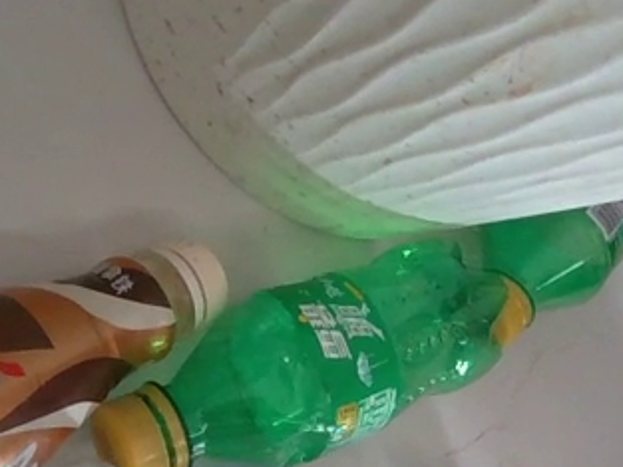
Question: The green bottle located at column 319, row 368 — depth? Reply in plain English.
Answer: It's roughly 25.0 centimeters from the lens.

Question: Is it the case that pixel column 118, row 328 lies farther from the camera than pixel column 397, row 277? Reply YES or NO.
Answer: NO

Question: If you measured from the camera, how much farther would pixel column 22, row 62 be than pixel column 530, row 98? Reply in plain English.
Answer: 7.4 centimeters more distance.

